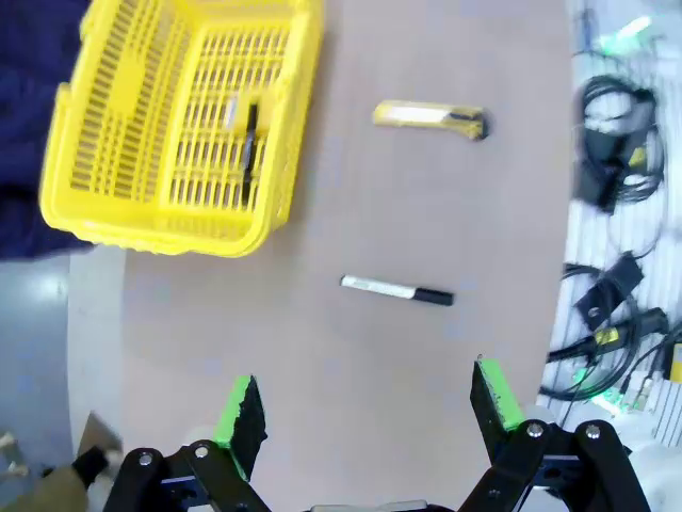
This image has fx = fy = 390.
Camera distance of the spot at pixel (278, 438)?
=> approximately 0.478 m
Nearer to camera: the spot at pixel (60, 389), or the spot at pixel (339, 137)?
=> the spot at pixel (339, 137)
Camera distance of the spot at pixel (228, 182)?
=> approximately 0.476 m
